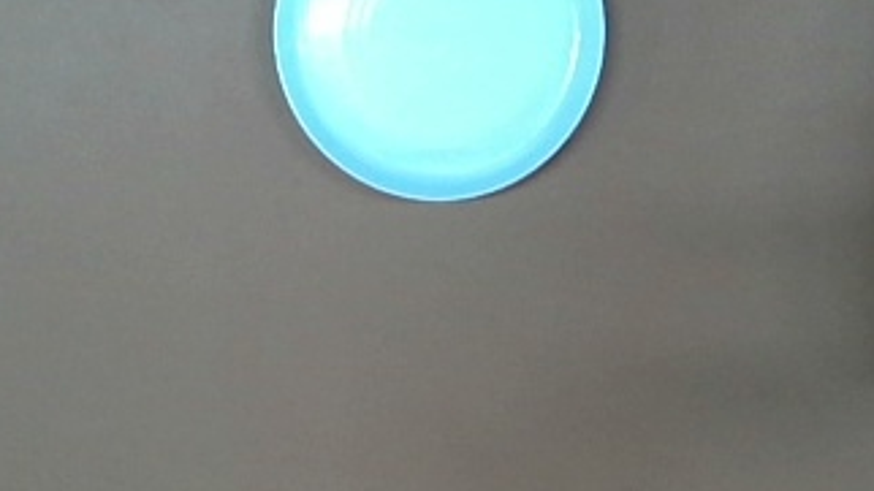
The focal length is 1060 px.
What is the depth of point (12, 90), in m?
0.62
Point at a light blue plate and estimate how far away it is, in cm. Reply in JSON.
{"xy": [441, 33], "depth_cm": 59.9}
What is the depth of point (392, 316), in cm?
63.8
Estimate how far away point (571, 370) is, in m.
0.64
